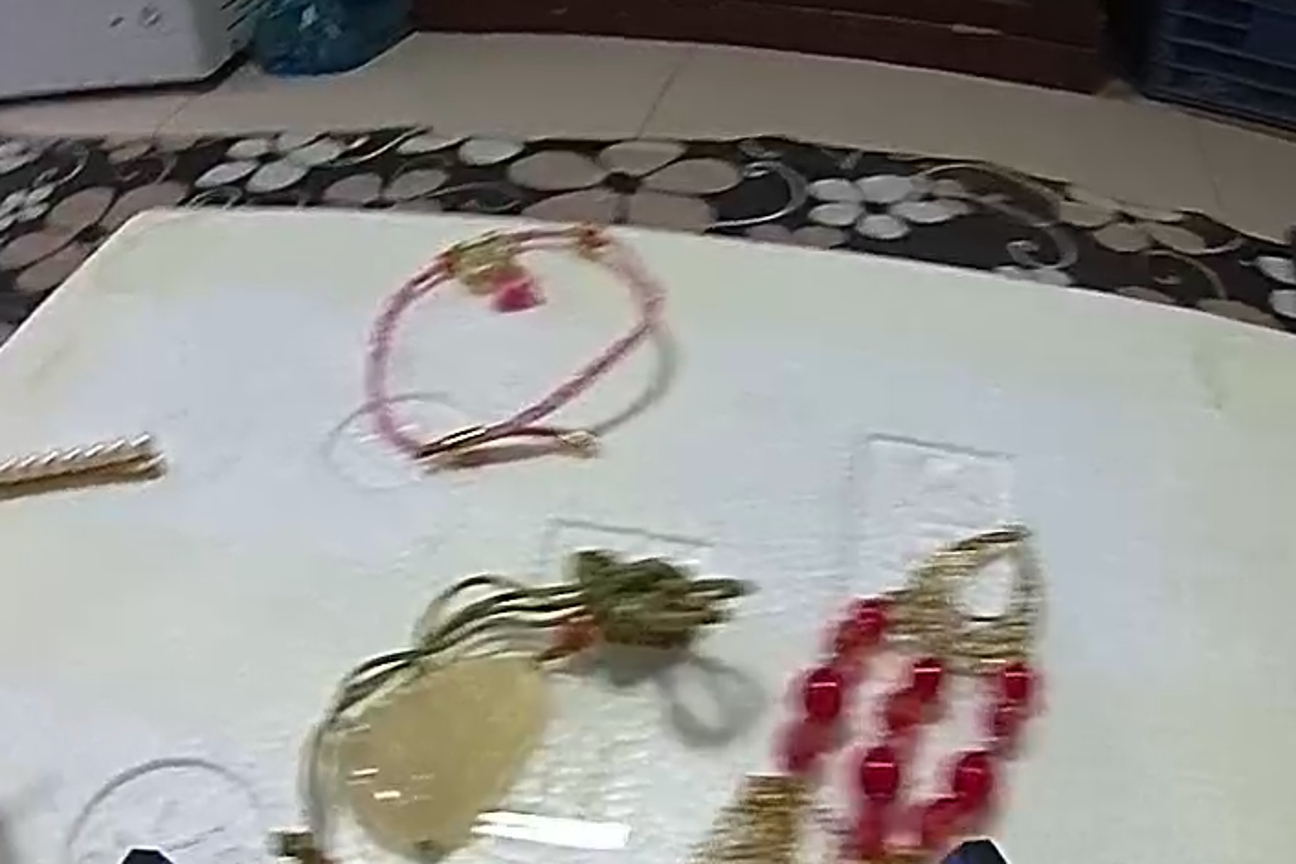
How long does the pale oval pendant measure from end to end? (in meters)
0.038 m
